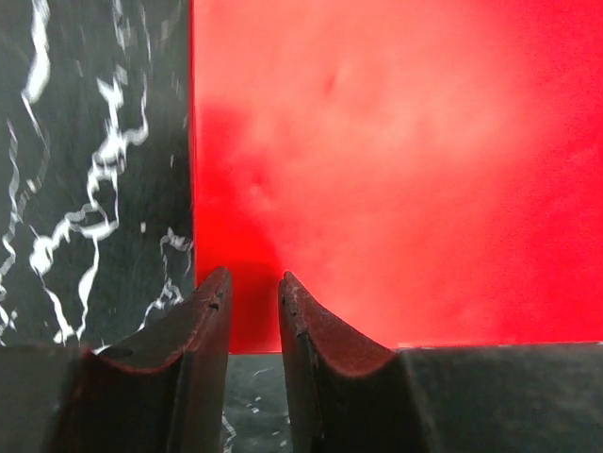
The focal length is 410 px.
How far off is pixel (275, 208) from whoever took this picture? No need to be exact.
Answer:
It's about 149 millimetres away.
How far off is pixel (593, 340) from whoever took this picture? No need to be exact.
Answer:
It's about 188 millimetres away.
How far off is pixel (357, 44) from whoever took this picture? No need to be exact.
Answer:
It's about 143 millimetres away.
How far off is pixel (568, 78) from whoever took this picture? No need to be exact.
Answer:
It's about 158 millimetres away.
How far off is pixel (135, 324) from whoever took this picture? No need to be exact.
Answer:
It's about 224 millimetres away.
